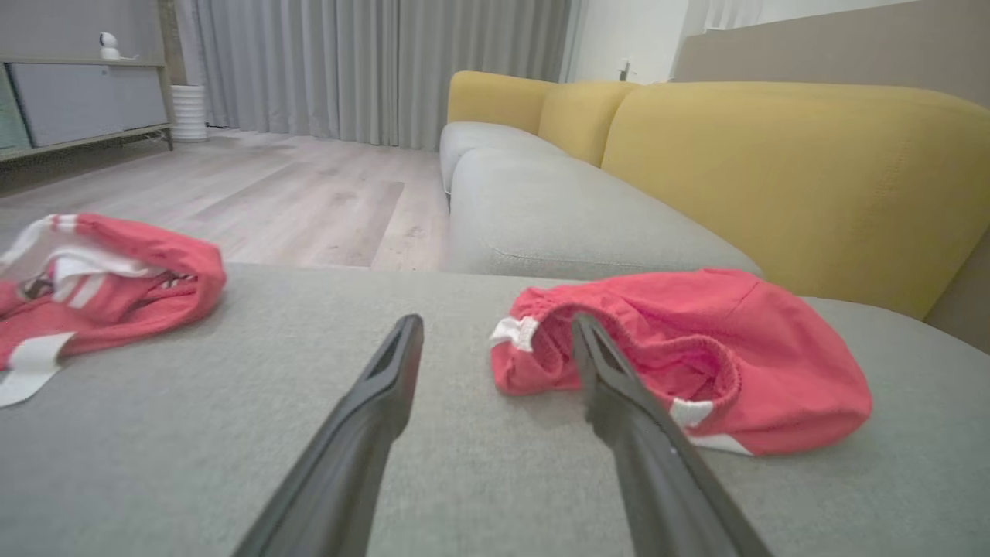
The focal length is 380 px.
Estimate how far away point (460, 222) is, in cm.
84.6
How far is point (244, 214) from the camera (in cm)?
149.4
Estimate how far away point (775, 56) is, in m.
1.14
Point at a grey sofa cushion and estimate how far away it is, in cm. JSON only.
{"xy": [551, 221], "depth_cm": 68.5}
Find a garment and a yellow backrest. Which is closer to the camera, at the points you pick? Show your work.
Garment: pixel (744, 408), depth ≈ 22.5 cm
Yellow backrest: pixel (830, 172), depth ≈ 64.1 cm
Depths: 22.5 < 64.1
Answer: garment
